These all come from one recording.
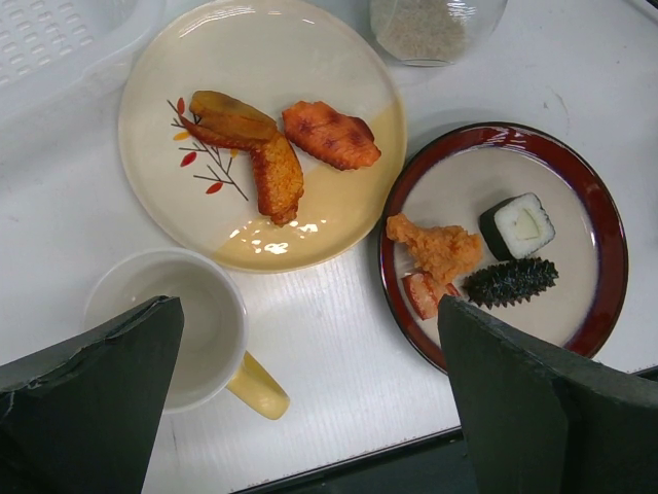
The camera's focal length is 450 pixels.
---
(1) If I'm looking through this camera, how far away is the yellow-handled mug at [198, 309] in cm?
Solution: about 23.2cm
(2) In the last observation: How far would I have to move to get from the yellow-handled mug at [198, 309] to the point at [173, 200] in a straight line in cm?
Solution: about 11.3cm
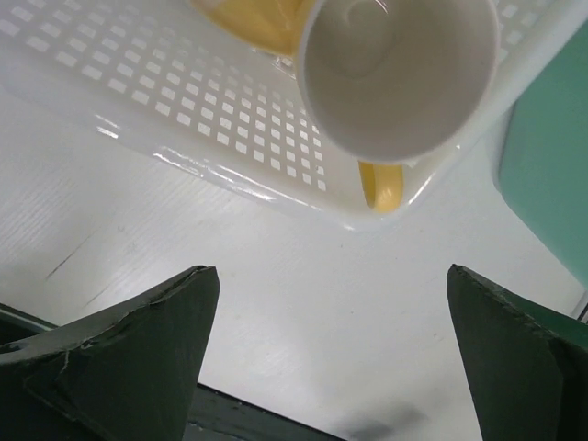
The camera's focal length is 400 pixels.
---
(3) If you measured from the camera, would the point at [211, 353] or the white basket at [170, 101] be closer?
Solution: the white basket at [170, 101]
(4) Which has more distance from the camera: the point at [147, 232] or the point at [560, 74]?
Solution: the point at [147, 232]
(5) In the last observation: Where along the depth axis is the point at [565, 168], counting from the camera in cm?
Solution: about 27.0cm
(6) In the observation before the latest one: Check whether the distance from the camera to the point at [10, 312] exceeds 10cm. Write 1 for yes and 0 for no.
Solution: 1
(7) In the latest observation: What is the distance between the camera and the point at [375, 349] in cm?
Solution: about 48.8cm
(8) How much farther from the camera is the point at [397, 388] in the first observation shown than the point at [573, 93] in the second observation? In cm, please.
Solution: 8.4cm
